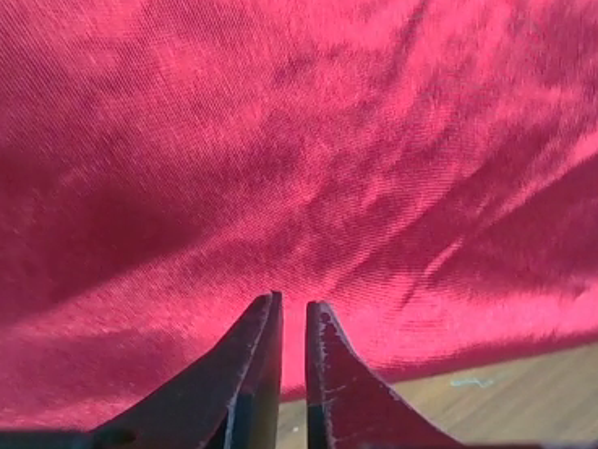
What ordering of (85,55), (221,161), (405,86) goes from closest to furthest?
(85,55) → (221,161) → (405,86)

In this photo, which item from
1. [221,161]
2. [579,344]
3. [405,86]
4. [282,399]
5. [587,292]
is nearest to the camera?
[221,161]

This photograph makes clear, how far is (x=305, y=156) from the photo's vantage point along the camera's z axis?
0.173 metres

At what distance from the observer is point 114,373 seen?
16.9 centimetres

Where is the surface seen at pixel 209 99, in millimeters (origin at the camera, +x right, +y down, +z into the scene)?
(-21, -30, 151)

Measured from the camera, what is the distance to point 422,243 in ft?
0.710

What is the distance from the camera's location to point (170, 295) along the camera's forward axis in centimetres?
16.8

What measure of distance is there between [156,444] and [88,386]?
10.7cm

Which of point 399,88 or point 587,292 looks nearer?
point 399,88

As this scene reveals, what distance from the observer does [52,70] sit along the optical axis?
130 millimetres

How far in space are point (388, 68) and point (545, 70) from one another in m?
0.069

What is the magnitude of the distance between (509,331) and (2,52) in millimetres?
228

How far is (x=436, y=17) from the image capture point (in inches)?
6.88

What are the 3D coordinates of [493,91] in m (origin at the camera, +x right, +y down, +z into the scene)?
(0.063, -0.043, 0.201)

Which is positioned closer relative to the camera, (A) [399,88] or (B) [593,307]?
(A) [399,88]

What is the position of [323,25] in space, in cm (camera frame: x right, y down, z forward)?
(0.6, -5.0, 15.8)

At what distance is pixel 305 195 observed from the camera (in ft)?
0.588

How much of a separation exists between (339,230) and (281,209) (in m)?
0.024

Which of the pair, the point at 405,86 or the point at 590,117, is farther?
the point at 590,117

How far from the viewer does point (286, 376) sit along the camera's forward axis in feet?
0.687

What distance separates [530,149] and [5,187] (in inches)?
6.79

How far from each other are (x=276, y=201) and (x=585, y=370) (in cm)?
25.7

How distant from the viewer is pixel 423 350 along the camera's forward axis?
24.6 centimetres
